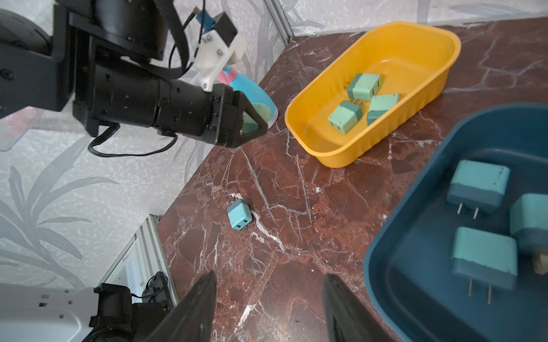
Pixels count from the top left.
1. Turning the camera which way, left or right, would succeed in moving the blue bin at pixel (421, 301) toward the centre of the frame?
Right.
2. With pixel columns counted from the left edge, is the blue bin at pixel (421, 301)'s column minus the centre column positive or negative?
Positive.
